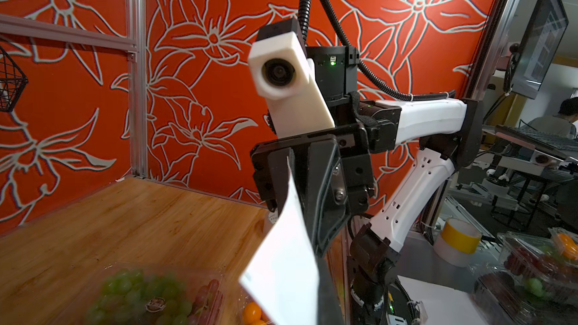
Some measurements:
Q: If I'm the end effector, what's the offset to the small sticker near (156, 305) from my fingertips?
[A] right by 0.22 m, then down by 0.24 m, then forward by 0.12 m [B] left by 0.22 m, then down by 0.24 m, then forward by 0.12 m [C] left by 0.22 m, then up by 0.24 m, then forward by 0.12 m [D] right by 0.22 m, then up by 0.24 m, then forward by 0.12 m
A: [B]
